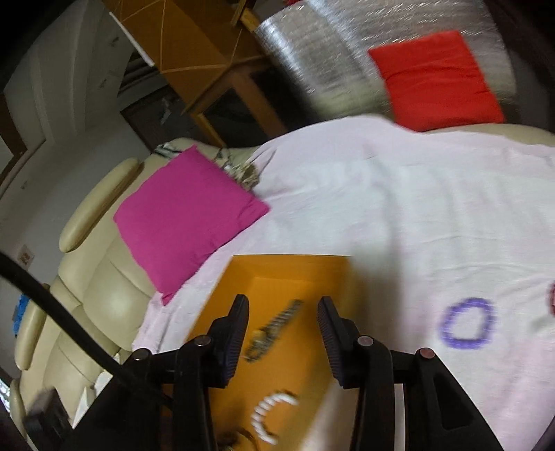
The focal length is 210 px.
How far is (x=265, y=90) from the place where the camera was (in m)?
0.741

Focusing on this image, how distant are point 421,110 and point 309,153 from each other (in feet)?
1.298

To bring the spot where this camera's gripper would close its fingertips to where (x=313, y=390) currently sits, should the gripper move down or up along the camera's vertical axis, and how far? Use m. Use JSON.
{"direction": "down", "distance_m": 0.089}

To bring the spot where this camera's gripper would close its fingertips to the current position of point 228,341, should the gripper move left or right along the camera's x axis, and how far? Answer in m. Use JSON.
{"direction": "left", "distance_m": 0.022}

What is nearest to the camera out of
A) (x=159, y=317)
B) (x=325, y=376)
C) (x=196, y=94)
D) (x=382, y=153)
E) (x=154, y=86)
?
(x=325, y=376)

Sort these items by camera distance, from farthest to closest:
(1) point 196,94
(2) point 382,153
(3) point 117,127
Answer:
(3) point 117,127
(1) point 196,94
(2) point 382,153

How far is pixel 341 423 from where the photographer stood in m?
0.146

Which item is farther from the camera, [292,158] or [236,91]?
[236,91]

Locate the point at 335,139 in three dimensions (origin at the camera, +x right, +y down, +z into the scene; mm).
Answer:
(142, -274, 498)

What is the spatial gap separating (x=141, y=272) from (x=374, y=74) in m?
1.117

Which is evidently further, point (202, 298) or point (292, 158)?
point (292, 158)

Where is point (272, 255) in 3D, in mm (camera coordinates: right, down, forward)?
(-11, 15, 280)

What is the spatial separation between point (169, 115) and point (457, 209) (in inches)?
189.86

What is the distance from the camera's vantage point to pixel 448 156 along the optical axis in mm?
293

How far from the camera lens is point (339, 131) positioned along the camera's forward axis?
502 millimetres

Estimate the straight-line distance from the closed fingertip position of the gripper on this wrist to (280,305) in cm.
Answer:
17.1

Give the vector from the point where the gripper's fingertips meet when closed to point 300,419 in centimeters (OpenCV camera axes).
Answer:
(1.6, 11.5, 0.9)

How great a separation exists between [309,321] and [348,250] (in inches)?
4.57

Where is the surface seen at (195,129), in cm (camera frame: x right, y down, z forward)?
(-175.6, -236.7, 367.6)

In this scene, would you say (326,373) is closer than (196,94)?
Yes

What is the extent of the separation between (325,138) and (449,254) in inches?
17.87

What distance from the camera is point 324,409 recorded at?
0.165 meters

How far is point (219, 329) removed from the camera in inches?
3.41

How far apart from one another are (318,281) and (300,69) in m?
0.922

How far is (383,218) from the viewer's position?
0.975 ft

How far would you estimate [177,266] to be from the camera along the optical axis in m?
0.501

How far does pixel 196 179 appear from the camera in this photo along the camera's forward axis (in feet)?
1.829
